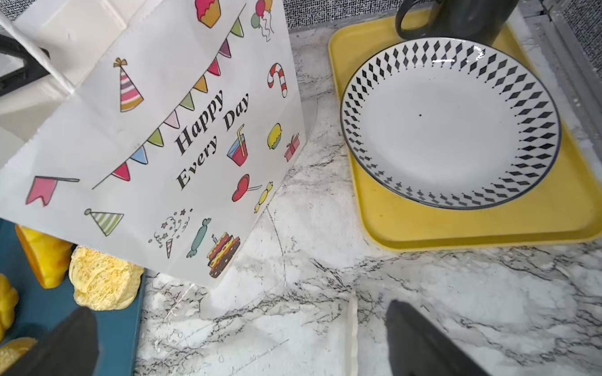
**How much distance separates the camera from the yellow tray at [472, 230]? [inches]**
14.1 inches

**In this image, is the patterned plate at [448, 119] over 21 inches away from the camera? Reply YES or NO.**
NO

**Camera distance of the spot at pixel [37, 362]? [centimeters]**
6.1 centimeters

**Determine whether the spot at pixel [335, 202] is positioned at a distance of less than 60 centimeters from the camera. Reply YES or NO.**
YES

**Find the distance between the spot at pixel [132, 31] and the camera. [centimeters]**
12.8 centimeters

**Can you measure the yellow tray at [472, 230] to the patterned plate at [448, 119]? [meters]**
0.124 meters

